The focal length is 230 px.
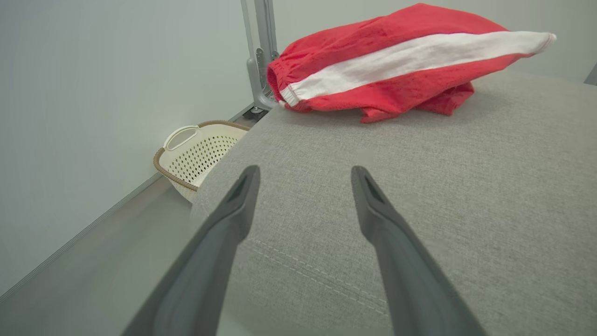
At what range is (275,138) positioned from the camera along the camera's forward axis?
0.289m

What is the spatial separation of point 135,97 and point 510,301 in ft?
2.299

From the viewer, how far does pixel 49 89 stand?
15.33 inches

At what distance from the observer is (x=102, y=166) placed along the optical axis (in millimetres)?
506

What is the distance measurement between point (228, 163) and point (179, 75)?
0.475 m

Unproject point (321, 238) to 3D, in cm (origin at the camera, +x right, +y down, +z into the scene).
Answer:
(2.0, 6.7, 19.3)

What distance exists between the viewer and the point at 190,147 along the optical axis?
0.680 meters

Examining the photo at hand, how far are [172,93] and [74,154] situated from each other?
0.264 metres

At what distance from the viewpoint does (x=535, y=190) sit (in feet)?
0.619

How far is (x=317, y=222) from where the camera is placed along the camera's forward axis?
0.202 meters

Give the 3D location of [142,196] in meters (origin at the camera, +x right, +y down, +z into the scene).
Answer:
(-0.460, 0.108, 0.661)

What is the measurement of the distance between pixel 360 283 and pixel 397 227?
0.410 ft

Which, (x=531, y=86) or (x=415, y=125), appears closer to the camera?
(x=415, y=125)

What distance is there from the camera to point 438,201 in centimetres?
19.5

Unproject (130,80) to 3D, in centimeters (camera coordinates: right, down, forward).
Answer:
(-38.6, -18.2, 51.0)

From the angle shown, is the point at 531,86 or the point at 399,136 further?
the point at 531,86

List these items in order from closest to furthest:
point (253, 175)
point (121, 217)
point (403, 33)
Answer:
point (253, 175), point (403, 33), point (121, 217)

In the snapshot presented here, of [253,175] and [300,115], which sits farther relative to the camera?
[300,115]

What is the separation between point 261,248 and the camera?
7.94 inches

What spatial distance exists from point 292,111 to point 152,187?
55.5cm

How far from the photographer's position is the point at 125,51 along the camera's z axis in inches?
19.03

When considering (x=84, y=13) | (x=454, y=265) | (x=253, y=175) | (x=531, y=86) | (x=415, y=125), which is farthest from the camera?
(x=84, y=13)

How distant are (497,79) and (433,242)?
313 millimetres
